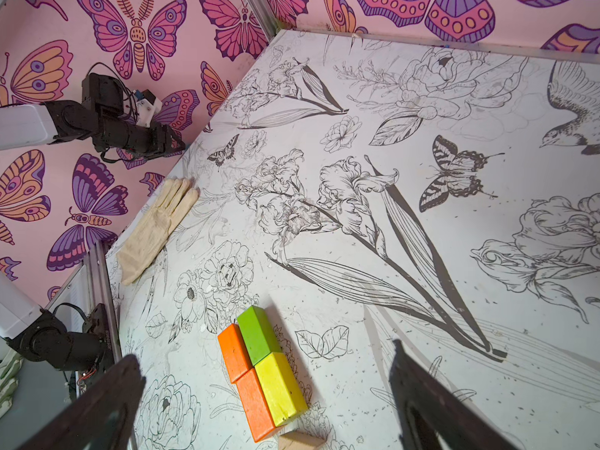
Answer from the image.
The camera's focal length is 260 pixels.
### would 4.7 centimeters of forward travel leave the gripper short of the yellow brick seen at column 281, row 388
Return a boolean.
true

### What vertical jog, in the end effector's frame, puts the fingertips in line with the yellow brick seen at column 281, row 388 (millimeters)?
down by 183 millimeters

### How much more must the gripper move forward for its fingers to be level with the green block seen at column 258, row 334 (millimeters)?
about 162 millimeters

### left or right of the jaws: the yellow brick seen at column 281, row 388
right

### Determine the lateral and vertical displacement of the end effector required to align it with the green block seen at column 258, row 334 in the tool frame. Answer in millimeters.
left by 7 millimeters, down by 166 millimeters

